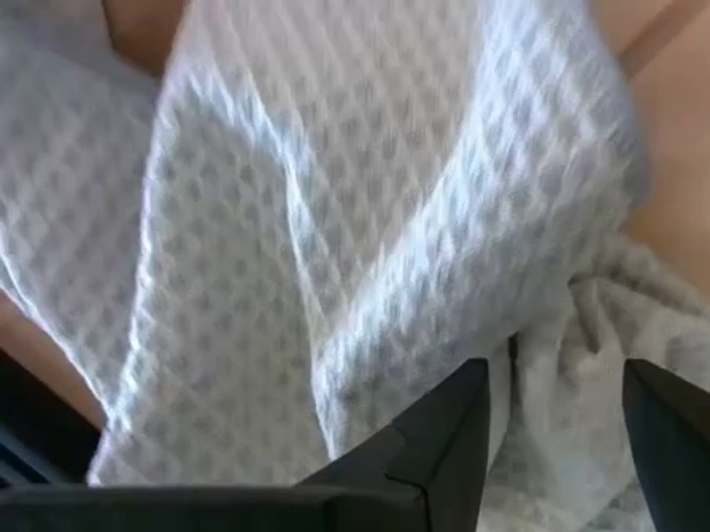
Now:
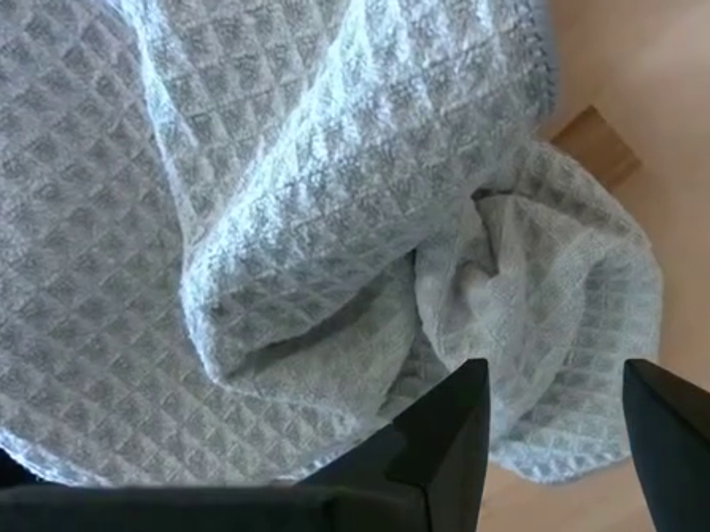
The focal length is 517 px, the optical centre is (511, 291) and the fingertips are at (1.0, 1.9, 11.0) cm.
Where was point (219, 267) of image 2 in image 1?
[355, 356]
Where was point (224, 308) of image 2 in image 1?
[356, 396]
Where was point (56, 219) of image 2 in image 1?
[204, 324]
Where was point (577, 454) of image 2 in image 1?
out of view
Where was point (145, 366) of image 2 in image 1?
[263, 455]
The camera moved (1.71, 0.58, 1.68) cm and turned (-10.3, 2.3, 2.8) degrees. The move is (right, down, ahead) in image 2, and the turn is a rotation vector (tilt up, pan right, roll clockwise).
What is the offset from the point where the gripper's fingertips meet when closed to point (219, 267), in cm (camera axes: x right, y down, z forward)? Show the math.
Same point in image 1: (355, 356)
Lens distortion: small
With the camera's turn undone = (355, 356) rotated by (10.3, -2.3, -2.8) degrees = (334, 271)
Parallax in x = 334 - 219 = 115 px
Pixels from centre = 334 - 511 = -177 px
Depth = (focal length * move right - pixels from centre * move ahead) / parallax = (517 * 1.71 - (-177) * 1.68) / 115 = (884.07 - (-297.36)) / 115 = 1181.43 / 115 = 10.3 cm
Right of the camera = (x - centre x) * depth / focal length = (219 - 511) * 10.3 / 517 = -5.8 cm
Down from the camera = (y - centre y) * depth / focal length = (267 - 291) * 10.3 / 517 = -0.5 cm
Offset = (right, down, depth) - fingertips = (-5.8, -0.5, 10.3) - (1.0, 1.9, 11.0) = (-6.8, -2.4, -0.7) cm
If I closed now, would that point be between the fingertips? no
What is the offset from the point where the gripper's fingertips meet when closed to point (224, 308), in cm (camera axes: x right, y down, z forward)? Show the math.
Same point in image 1: (356, 396)
Lens distortion: small
With the camera's turn undone = (356, 396) rotated by (10.3, -2.3, -2.8) degrees = (340, 310)
Parallax in x = 340 - 224 = 116 px
Pixels from centre = 340 - 511 = -171 px
Depth = (focal length * move right - pixels from centre * move ahead) / parallax = (517 * 1.71 - (-171) * 1.68) / 116 = (884.07 - (-287.28)) / 116 = 1171.35 / 116 = 10.1 cm
Right of the camera = (x - centre x) * depth / focal length = (224 - 511) * 10.1 / 517 = -5.6 cm
Down from the camera = (y - centre y) * depth / focal length = (308 - 291) * 10.1 / 517 = 0.3 cm
Offset = (right, down, depth) - fingertips = (-5.6, 0.3, 10.1) - (1.0, 1.9, 11.0) = (-6.6, -1.6, -0.9) cm
If I closed now, would that point be between the fingertips? no
